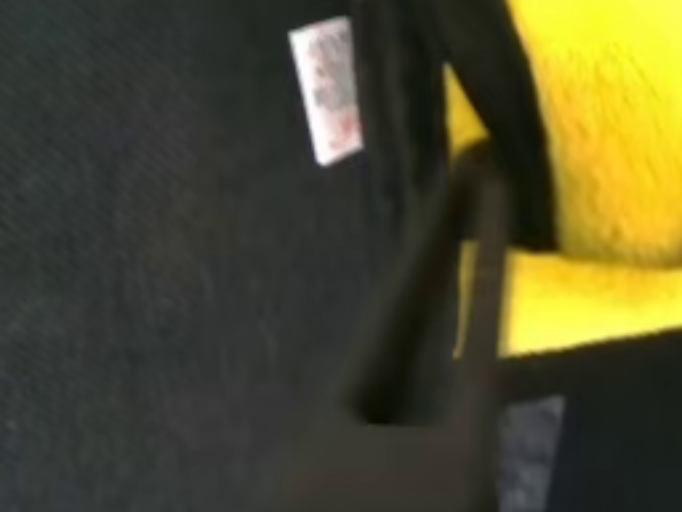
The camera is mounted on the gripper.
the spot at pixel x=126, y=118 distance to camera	167 mm.
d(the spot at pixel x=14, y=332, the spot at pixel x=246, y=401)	43 mm.
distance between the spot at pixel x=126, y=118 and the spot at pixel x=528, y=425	99 mm.
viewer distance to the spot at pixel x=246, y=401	176 mm.
